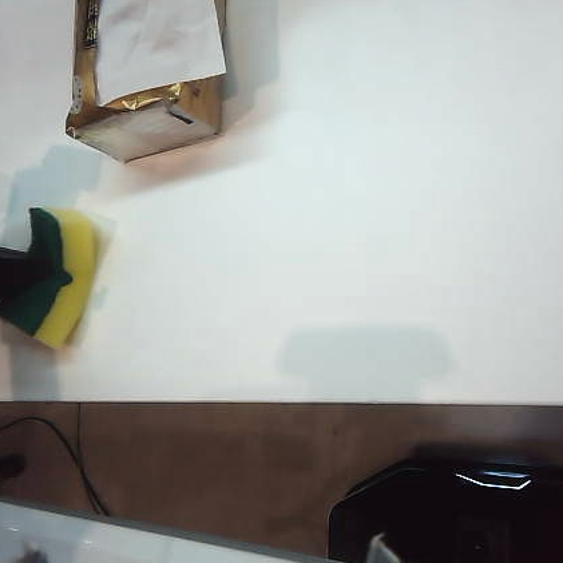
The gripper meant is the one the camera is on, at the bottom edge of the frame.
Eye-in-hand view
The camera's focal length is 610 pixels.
* **TCP approach distance the sponge located at (47,309):** 34cm.
* **the box located at (142,123) side-to-side offset from the jaws:** Left by 8cm.
* **the box located at (142,123) depth along approach from the fingertips:** 34cm.
* **left/right shift for the sponge located at (47,309):** Left by 17cm.
